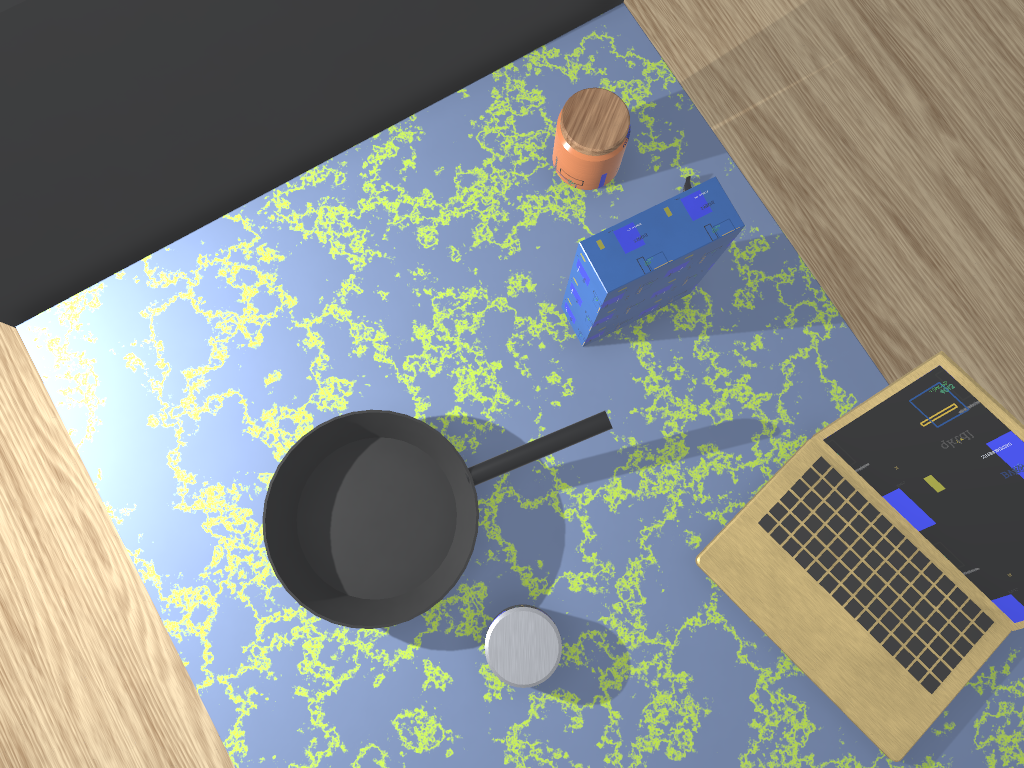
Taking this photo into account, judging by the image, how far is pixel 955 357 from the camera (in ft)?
5.13

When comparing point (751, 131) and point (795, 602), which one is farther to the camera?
point (751, 131)

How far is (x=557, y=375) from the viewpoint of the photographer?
92.2cm

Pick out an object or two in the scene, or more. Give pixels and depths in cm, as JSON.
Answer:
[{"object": "laptop", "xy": [888, 551], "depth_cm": 87.6}, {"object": "pan", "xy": [383, 514], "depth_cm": 88.5}]

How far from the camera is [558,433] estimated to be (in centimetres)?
84.6

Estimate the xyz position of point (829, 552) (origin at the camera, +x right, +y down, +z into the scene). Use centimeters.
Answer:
(36.5, 19.4, 87.5)

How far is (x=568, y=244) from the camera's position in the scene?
953 millimetres

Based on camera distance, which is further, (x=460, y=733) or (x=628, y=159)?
(x=628, y=159)

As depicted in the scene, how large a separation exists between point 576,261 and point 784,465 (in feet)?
1.19

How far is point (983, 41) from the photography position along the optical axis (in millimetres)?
1698

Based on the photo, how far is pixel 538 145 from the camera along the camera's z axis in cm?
97.7

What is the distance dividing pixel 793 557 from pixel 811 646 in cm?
9.9

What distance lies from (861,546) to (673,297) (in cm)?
36.0

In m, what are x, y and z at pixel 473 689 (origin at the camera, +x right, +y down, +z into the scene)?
(-0.043, 0.344, 0.855)

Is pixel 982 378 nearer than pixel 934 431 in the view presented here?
No

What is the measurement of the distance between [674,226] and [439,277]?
1.074 feet

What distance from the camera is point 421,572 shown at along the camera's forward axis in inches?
34.39

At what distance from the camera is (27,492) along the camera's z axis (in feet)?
4.88
